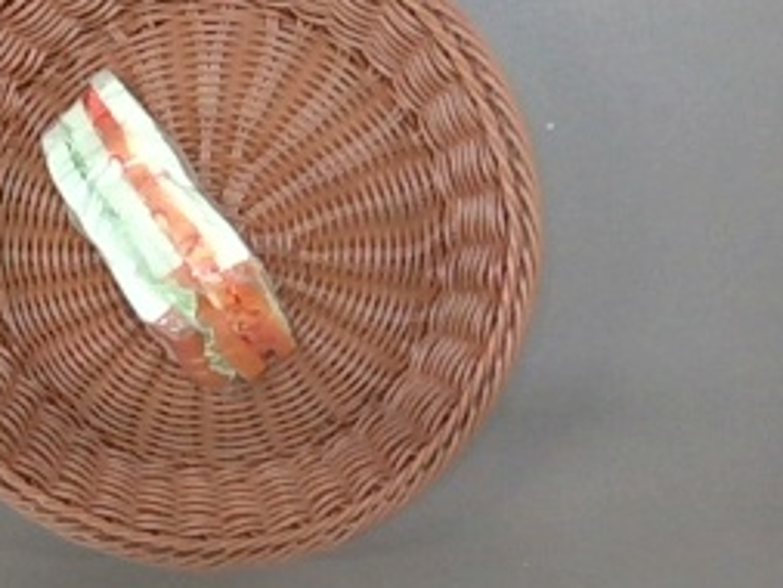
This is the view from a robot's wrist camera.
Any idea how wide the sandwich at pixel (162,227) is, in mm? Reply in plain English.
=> To grasp the sandwich at pixel (162,227), the gripper must open about 47 mm.
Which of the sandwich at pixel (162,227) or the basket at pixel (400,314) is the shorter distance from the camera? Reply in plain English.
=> Looking at the sandwich at pixel (162,227) and the basket at pixel (400,314), what sits nearer the lens is the sandwich.
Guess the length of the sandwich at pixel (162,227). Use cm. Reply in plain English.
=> The actual length of the sandwich at pixel (162,227) is close to 14.5 cm.
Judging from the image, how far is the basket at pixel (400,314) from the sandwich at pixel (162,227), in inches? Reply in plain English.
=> A straight line from the basket at pixel (400,314) to the sandwich at pixel (162,227) would be 5.8 in long.
